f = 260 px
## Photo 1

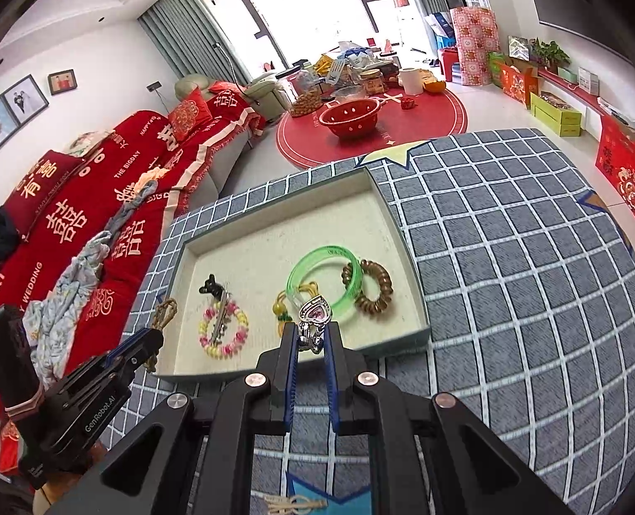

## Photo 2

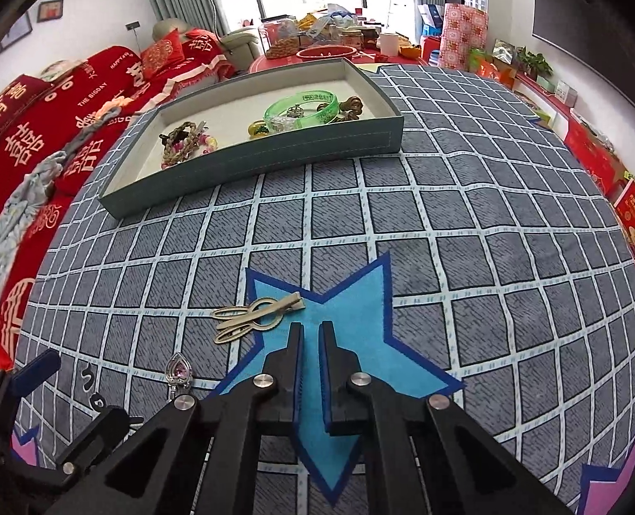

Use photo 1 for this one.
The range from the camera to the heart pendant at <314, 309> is 5.4 in.
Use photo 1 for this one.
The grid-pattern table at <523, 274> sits 6.9 in from the camera.
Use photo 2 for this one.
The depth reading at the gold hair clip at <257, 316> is 5.3 in.
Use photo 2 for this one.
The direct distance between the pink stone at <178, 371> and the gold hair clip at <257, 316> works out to 2.4 in.
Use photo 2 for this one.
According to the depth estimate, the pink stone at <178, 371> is 4.8 in from the camera.
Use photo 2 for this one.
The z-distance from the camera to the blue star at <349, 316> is 5.2 in.
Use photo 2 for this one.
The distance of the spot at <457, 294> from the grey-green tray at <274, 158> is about 6.4 in.
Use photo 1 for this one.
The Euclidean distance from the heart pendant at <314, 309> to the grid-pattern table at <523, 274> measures 7.6 in.
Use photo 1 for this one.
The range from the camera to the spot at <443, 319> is 7.4 in.
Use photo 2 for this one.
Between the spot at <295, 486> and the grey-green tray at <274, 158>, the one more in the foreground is the spot at <295, 486>.
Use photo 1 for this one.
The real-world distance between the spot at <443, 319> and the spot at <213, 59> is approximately 136.9 in.
